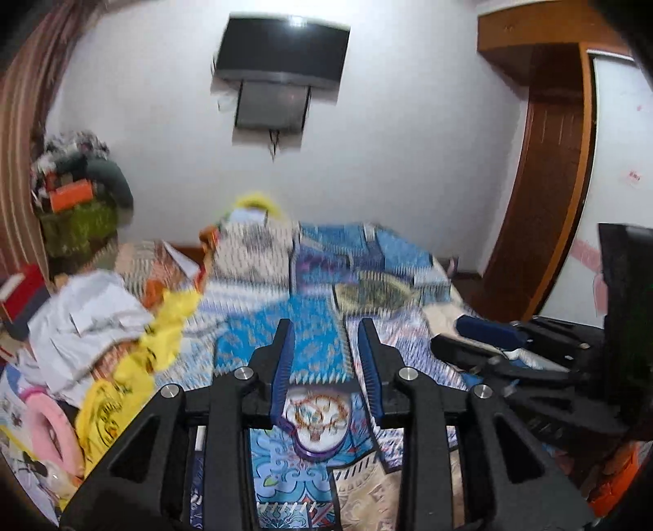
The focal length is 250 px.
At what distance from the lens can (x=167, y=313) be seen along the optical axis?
0.509 m

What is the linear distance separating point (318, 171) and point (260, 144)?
1.297 feet

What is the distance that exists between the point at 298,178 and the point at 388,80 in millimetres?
893

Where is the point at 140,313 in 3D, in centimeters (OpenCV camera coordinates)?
(-54.0, 14.6, 56.6)

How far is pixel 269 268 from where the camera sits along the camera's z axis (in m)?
0.671

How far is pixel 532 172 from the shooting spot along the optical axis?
1497mm

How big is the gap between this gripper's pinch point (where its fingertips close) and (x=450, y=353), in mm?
82

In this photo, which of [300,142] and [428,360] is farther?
[300,142]

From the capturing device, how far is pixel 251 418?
6.2cm

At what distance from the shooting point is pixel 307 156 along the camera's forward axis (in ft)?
4.656

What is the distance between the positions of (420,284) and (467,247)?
1.631 meters

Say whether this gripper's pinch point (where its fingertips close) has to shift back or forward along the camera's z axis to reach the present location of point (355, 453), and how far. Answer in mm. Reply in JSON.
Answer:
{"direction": "forward", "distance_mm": 103}

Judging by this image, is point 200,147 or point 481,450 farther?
point 200,147

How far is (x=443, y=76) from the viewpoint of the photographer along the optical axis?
4.215ft

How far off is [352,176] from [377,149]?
246 mm

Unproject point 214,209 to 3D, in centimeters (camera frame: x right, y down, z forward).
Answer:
(-71.1, -33.7, 144.4)

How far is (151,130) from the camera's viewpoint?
109.5cm

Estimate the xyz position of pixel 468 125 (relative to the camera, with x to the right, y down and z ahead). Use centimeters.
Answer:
(108.2, -106.0, 149.1)

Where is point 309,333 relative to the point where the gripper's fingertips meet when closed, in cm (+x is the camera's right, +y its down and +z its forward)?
(-3.1, 8.9, 29.9)

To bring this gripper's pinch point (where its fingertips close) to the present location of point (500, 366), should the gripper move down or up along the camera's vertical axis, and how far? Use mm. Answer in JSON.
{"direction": "down", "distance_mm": 20}

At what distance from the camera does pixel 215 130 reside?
1.220 metres

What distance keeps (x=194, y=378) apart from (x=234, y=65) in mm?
1479

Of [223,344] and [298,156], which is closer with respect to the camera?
[223,344]

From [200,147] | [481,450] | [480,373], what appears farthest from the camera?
[200,147]

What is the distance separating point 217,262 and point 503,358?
67.7 cm

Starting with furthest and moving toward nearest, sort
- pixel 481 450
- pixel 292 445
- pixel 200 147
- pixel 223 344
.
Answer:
pixel 200 147
pixel 223 344
pixel 292 445
pixel 481 450

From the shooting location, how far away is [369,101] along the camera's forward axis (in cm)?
132.1
